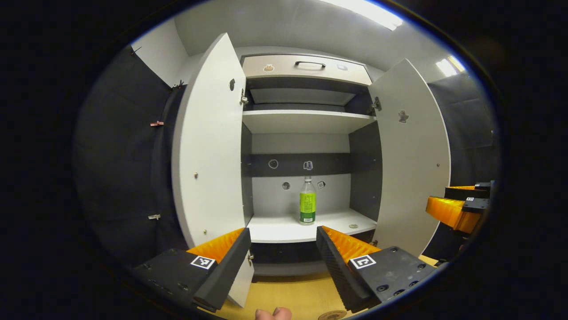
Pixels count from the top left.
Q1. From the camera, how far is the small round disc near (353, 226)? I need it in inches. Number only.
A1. 17.4

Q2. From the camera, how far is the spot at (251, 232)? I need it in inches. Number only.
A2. 17.2

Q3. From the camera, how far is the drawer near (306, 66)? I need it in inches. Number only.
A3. 16.1

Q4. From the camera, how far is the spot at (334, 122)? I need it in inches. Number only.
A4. 19.8

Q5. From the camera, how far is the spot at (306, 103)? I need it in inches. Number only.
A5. 26.2

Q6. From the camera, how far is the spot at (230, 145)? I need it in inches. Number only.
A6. 12.8

